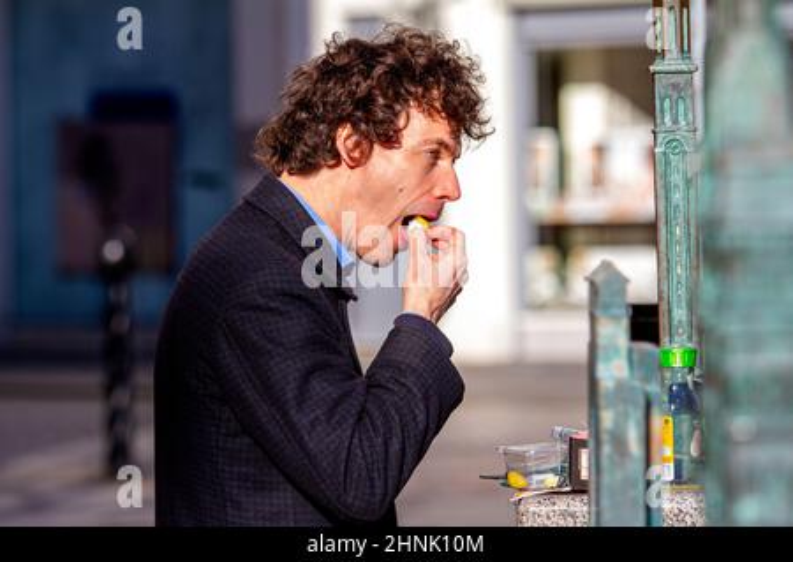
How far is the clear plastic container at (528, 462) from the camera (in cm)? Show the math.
Endpoints: (498, 451), (566, 451)
Real span ≈ 11.8 cm
Span in the image = 566 − 498 = 68 px
Focal length ≈ 3150 px
Distance from the camera = focal length × real span ÷ span in the image = 3150 × 11.8 ÷ 68 = 546.6 cm
